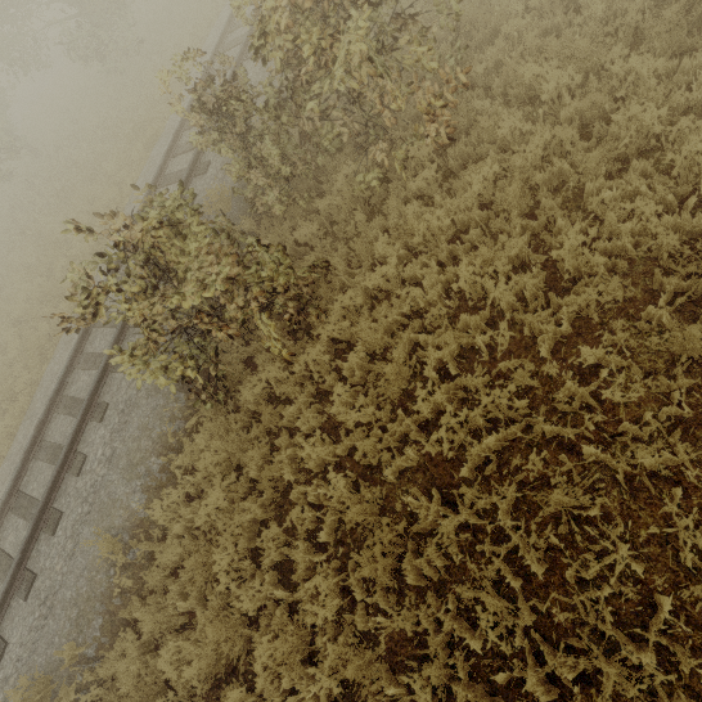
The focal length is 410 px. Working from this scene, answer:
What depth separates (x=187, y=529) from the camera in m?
6.95

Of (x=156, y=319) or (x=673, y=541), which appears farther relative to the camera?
(x=156, y=319)

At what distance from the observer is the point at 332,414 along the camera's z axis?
646 cm

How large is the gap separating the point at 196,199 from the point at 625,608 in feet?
34.7

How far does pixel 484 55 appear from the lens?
23.7ft

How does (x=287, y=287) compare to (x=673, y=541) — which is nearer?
(x=673, y=541)

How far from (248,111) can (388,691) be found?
7.97 meters

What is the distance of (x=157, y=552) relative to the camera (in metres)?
7.02

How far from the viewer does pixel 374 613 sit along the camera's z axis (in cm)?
513

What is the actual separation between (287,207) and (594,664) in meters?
7.83

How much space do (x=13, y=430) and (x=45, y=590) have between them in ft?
18.0

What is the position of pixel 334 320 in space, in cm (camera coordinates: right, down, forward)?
(-25, -49, 646)

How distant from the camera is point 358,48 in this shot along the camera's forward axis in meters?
5.26

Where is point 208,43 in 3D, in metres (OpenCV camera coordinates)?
(-5.01, -10.89, 14.14)

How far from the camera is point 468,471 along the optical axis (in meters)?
4.95

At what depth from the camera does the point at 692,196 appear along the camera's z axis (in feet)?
15.2

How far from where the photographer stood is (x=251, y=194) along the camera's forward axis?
7.98 m

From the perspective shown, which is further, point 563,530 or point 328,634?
point 328,634

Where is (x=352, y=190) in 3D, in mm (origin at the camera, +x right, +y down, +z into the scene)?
(40, -2909, 7321)

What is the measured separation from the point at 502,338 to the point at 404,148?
406 centimetres

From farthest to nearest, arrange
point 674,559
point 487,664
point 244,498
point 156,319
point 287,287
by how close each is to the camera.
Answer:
1. point 244,498
2. point 287,287
3. point 156,319
4. point 487,664
5. point 674,559

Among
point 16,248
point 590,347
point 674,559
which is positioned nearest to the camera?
point 674,559

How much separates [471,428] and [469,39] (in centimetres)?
724
